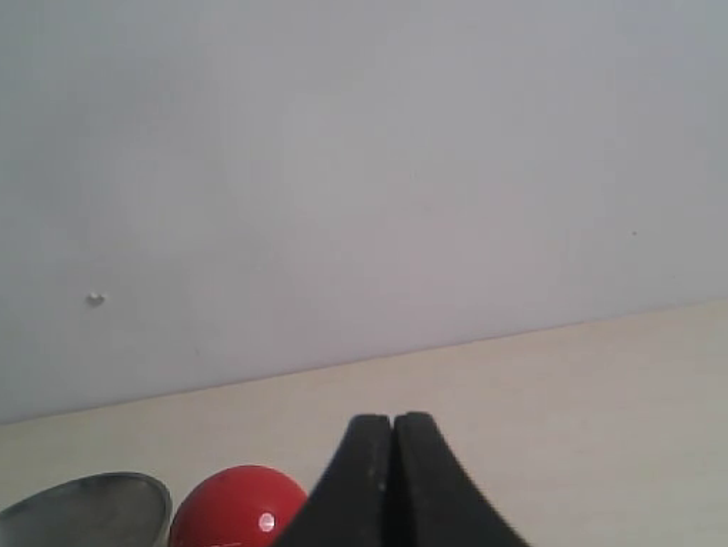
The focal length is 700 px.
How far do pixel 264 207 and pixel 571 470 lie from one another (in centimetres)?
36.2

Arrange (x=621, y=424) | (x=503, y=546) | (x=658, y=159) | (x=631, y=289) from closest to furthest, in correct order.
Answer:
(x=503, y=546) < (x=621, y=424) < (x=658, y=159) < (x=631, y=289)

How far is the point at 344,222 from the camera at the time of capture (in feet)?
2.184

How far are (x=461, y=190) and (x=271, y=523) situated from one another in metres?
0.349

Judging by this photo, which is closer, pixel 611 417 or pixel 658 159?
pixel 611 417

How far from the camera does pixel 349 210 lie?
661 mm

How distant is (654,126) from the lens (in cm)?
60.3

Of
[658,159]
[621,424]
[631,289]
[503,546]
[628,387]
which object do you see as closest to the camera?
[503,546]

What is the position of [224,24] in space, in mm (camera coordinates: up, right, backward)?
(211, -118, -605)

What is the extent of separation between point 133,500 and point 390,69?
410 millimetres

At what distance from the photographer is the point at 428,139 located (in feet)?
2.055

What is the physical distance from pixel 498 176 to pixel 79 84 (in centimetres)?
38.4

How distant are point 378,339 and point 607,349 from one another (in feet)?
0.731

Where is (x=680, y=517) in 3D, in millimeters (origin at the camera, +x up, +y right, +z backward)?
(-141, 183, -406)

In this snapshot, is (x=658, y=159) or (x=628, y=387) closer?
(x=628, y=387)

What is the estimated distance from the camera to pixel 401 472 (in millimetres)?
97

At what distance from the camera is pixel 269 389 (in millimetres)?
706

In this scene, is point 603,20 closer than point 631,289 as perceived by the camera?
Yes

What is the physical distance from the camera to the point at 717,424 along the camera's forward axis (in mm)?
476

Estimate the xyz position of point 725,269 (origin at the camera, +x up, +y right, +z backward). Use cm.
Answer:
(0.4, 33.5, -64.8)

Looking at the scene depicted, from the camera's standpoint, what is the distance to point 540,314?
2.247ft

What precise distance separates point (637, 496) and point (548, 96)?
335mm

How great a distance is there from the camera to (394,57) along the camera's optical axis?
1.972 ft
